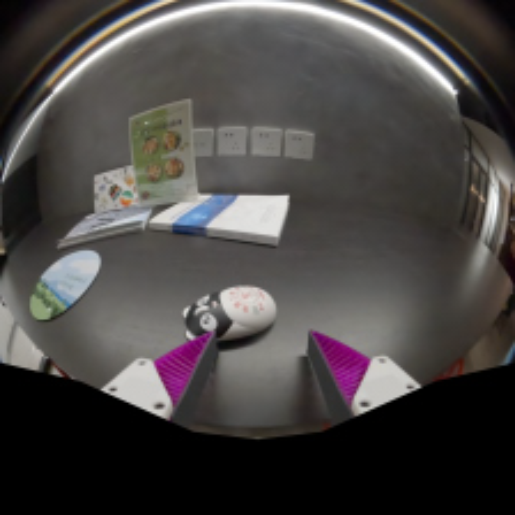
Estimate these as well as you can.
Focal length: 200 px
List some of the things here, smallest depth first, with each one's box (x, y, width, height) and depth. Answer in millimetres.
- panda computer mouse: [184, 285, 92, 55]; 186 mm
- white book: [149, 195, 141, 51]; 425 mm
- green menu sign: [129, 99, 69, 108]; 450 mm
- stacked booklet: [57, 207, 95, 41]; 460 mm
- white wall socket: [193, 129, 21, 27]; 522 mm
- white wall socket: [216, 126, 32, 30]; 531 mm
- white wall socket: [251, 126, 32, 30]; 533 mm
- white wall socket: [285, 129, 30, 32]; 536 mm
- white patterned card: [94, 166, 44, 48]; 541 mm

